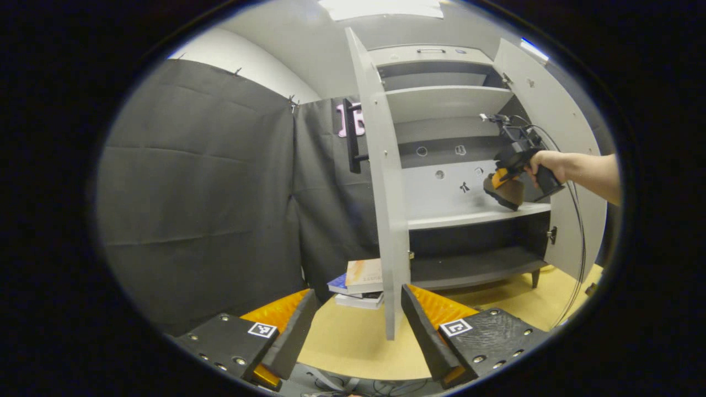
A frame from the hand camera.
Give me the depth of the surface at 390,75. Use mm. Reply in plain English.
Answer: The camera sees the surface at 390,75 at a depth of 576 millimetres.
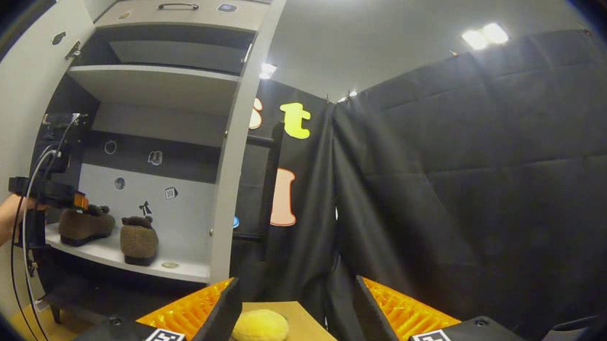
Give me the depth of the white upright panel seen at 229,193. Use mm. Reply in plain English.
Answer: The camera sees the white upright panel seen at 229,193 at a depth of 167 millimetres.
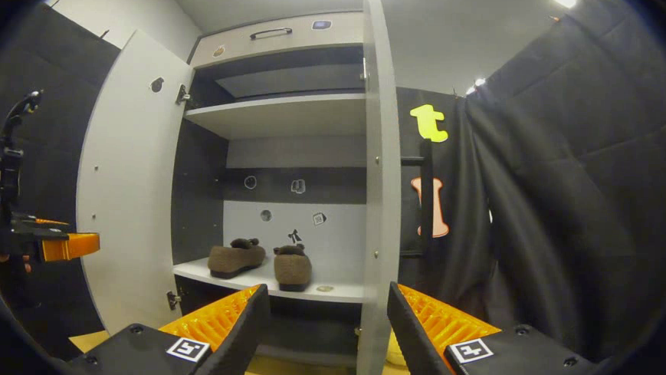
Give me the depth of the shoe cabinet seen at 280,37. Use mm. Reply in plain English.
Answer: The camera sees the shoe cabinet seen at 280,37 at a depth of 507 millimetres.
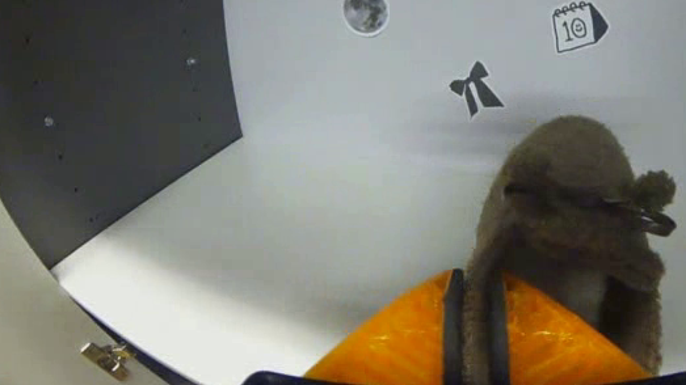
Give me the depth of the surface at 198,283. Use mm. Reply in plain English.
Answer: The camera sees the surface at 198,283 at a depth of 276 millimetres.
